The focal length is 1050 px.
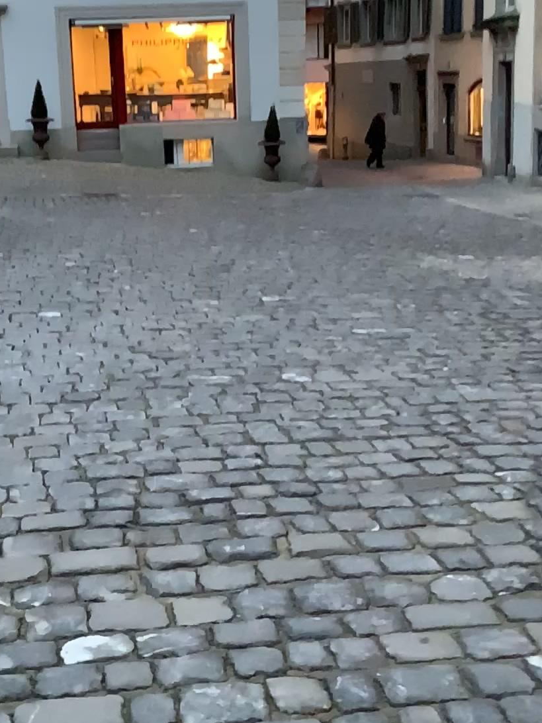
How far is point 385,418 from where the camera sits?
4062 mm

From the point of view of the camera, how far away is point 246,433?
3848mm

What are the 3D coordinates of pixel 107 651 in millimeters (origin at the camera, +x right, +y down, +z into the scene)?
(-365, 641, 2409)

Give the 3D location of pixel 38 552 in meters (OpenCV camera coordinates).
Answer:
(-0.63, 0.51, 2.88)

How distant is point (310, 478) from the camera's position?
11.3 feet

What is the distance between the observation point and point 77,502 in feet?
10.5

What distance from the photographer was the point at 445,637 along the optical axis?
2.51 meters

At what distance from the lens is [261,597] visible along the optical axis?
267cm

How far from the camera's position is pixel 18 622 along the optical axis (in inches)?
99.3

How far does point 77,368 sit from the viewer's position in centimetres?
457

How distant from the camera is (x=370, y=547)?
2960 mm
